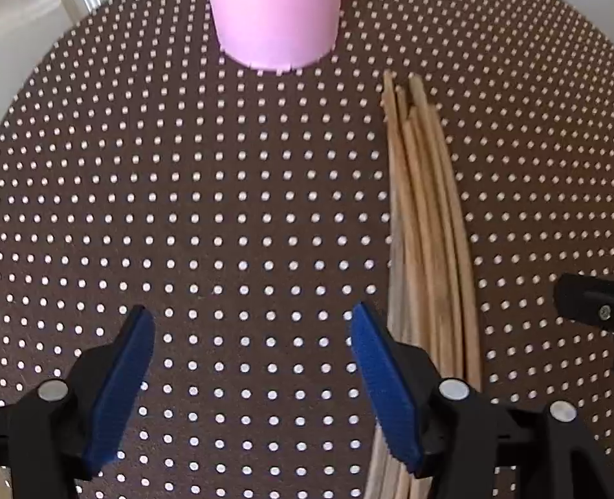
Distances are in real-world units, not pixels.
What's the straight distance from the spot at [217, 460] over to the spot at [412, 112]? A rough figure will do.
21 centimeters
Looking at this photo, what's the depth of the spot at [217, 460]? A rough figure will do.
16 centimeters
Camera distance of the spot at [547, 53]? A rough figure will do.
25 centimeters
